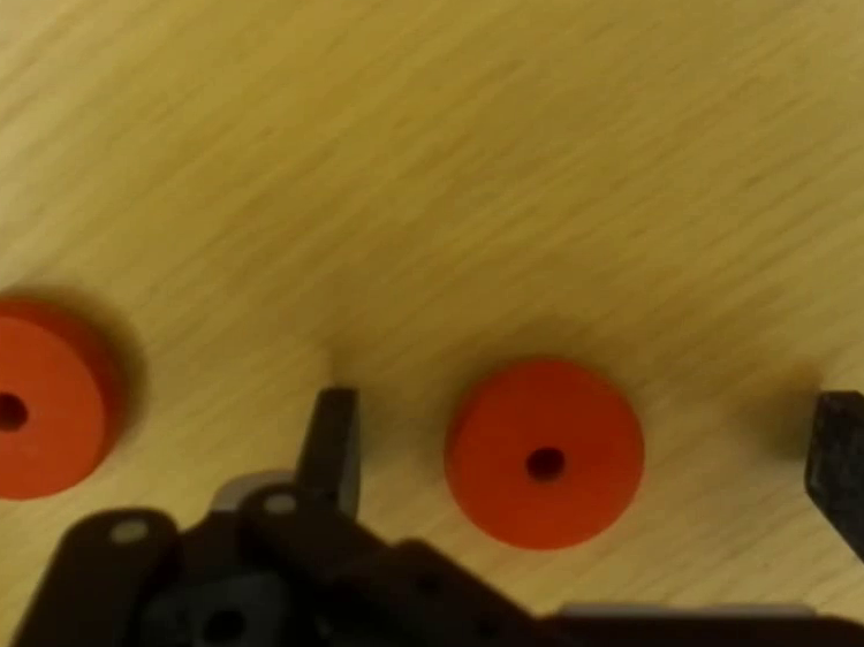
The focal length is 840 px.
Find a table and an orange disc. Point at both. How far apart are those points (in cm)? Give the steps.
Table: at (667, 115), depth ≈ 14.8 cm
Orange disc: at (546, 415), depth ≈ 15.2 cm
Difference across the image ≈ 5.7 cm
Depth difference = 15.2 − 14.8 = 0.4 cm
Straight-line distance = √(difference across the image² + depth difference²) = √(5.7² + 0.4²) = 5.7 cm
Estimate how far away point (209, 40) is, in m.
0.143
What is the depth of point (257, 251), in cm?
15.3
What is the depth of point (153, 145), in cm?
14.7
